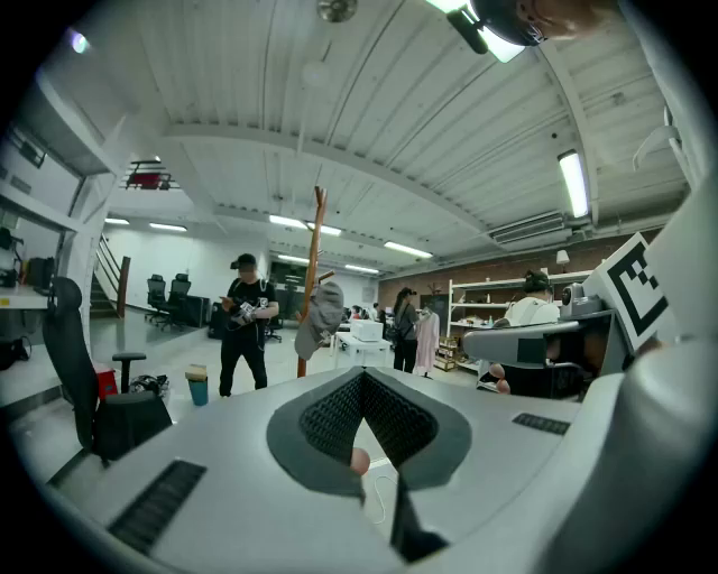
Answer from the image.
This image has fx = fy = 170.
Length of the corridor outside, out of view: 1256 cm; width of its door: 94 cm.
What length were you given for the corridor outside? The corridor outside was given as 1256 cm long.
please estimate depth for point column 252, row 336 136 cm
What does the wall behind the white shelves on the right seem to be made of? Brick
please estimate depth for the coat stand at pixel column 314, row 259 63 cm
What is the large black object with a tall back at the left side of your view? It is a black office chair with an armrest.
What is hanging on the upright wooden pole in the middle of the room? A grey cap
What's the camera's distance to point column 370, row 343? 214 cm
